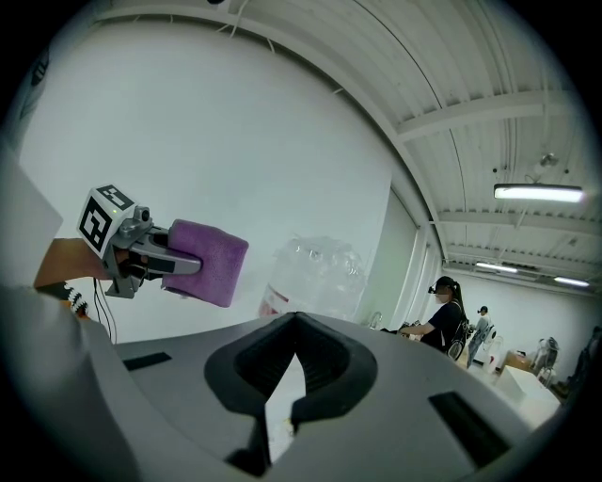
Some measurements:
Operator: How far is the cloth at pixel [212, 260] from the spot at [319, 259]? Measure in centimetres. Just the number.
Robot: 23
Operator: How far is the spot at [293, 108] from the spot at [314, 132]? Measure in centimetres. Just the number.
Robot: 22
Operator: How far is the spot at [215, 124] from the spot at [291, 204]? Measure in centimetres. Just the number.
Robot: 60
